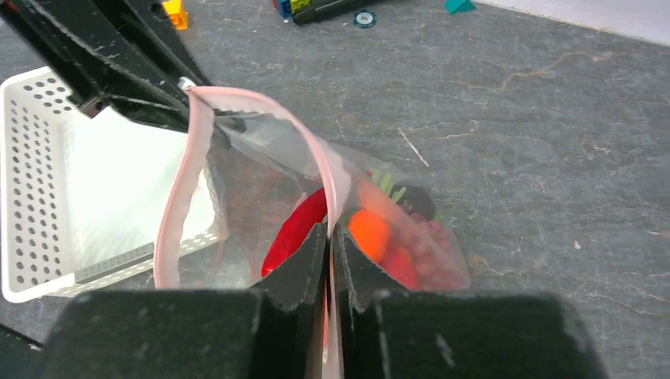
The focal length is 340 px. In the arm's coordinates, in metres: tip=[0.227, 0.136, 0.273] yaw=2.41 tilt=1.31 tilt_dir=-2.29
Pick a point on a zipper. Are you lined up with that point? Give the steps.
Zipper: at (175, 201)
Going straight down, the gripper lands at: (340, 299)
Offset right in the picture ~ -0.089 m
Offset up in the picture ~ 0.027 m
Picture right, in the arm's axes = (cos(yaw), sin(yaw)) = (cos(2.41), sin(2.41)) = (-0.744, 0.668)
Picture up, in the arm's axes = (-sin(yaw), cos(yaw)) = (-0.668, -0.744)
Move = offset right * picture right + offset up * picture up = -0.089 * (-0.744, 0.668) + 0.027 * (-0.668, -0.744) = (0.048, -0.080) m
Target = tip + move = (0.227, 0.136) + (0.048, -0.080) = (0.275, 0.056) m
Length of the move = sqrt(0.048**2 + (-0.080)**2) = 0.093 m
Lined up (within 0.02 m)? 0.093 >= 0.02, so no
